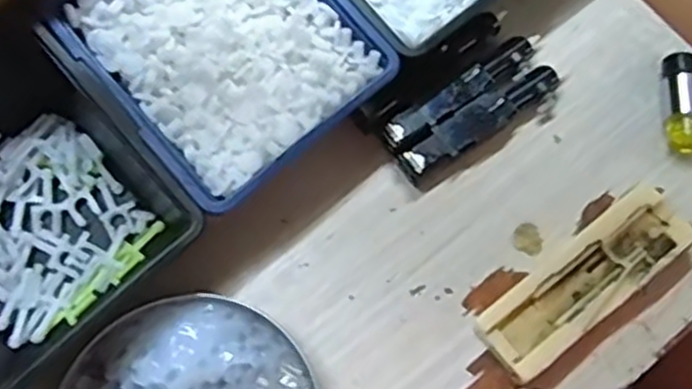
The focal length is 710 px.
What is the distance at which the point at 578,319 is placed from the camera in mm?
406

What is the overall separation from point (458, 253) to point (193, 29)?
21.1 cm

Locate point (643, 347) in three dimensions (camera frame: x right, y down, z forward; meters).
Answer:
(0.175, 0.090, 0.423)

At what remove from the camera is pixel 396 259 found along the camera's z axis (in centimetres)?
44.1

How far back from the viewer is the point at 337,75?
422 millimetres

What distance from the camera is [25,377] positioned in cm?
37.4

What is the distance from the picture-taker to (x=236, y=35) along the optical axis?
415 mm

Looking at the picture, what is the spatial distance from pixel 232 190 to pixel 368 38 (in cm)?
12.2

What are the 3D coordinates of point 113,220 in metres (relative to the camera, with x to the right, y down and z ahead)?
(-0.142, 0.015, 0.440)

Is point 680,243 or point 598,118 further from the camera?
point 598,118

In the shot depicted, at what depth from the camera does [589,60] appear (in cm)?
47.0

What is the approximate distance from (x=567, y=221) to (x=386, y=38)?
16.1cm

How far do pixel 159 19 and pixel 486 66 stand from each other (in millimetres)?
210

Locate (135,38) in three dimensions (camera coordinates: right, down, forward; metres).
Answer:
(-0.122, -0.090, 0.411)

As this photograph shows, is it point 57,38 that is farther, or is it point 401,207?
point 401,207

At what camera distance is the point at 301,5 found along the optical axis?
16.70 inches

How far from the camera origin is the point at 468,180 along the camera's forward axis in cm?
45.5

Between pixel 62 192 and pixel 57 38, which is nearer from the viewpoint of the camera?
pixel 57 38

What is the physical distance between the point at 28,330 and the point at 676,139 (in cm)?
41.3

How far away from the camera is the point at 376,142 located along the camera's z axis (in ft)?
1.51

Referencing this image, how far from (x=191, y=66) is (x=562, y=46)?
0.806 ft
